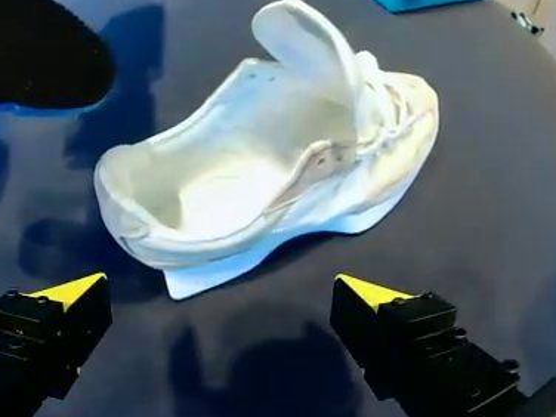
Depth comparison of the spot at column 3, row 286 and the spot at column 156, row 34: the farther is the spot at column 156, row 34.
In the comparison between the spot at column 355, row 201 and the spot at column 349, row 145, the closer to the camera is the spot at column 349, row 145.
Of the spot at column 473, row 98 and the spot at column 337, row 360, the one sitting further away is the spot at column 473, row 98.
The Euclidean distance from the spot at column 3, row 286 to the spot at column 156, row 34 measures three hundred seventy-four millimetres.
